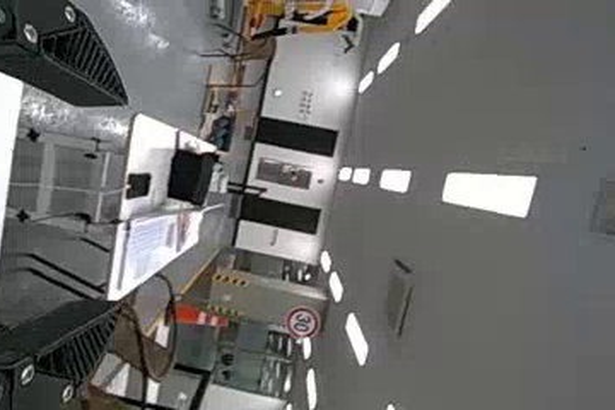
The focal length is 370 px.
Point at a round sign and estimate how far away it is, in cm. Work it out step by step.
Position in the image: (304, 318)
Edge pixels: (286, 322), (320, 322)
Apparent size = 320 - 286 = 34 px
Real size: about 48.3 cm
Depth = focal length * real size / apparent size = 370 * 48.3 / 34 = 525.6 cm
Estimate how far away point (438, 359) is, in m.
3.067
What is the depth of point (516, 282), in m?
2.316
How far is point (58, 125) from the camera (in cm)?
189.7
